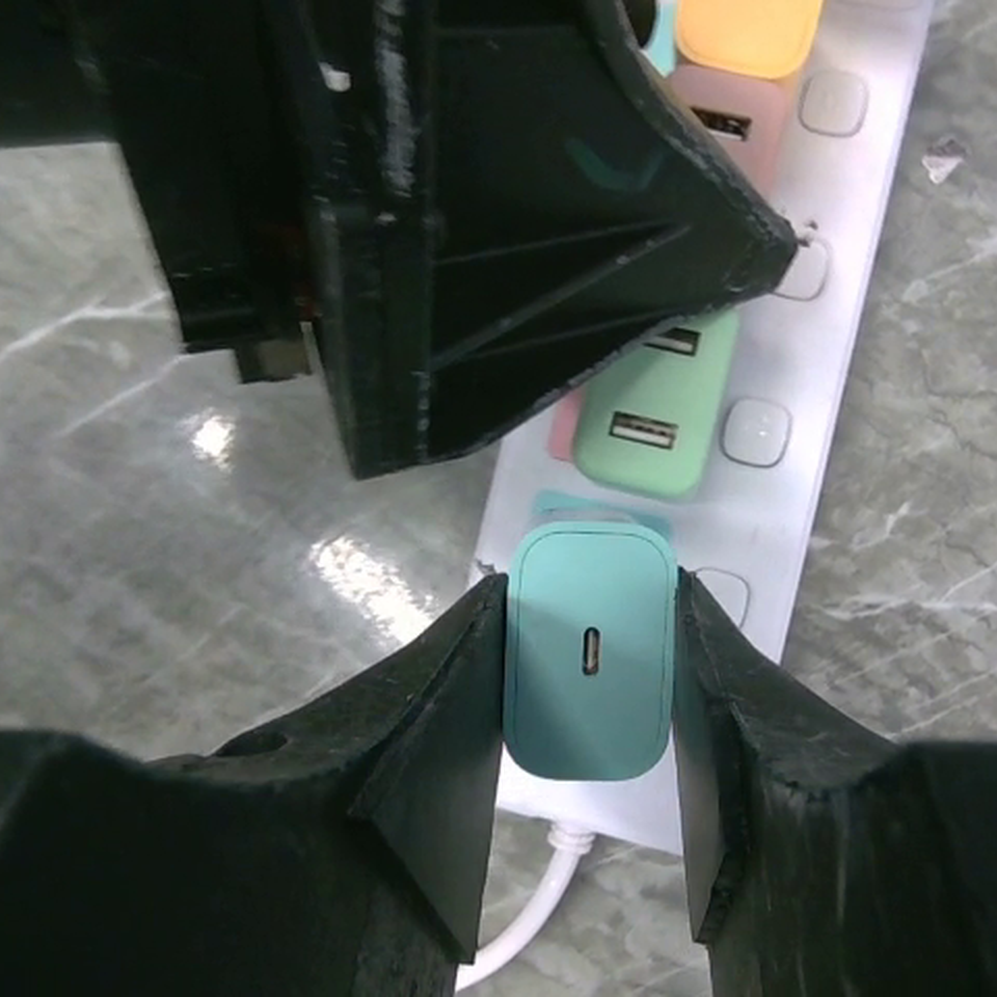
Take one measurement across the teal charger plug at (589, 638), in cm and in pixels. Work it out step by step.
True size ~ 4.2 cm
Edges: (584, 778), (595, 521)
Size in the image = sqrt((595 - 584)**2 + (778 - 521)**2) = 257 px
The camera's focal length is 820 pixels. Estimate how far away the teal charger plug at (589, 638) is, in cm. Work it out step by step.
Depth = focal length * true size / size in the image = 820 * 4.2 / 257 = 13.4 cm
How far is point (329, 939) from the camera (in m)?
0.067
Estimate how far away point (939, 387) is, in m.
0.224
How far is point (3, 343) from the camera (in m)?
0.242
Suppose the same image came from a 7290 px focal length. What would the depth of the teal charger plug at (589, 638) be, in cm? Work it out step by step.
Depth = focal length * true size / size in the image = 7290 * 4.2 / 257 = 119.1 cm
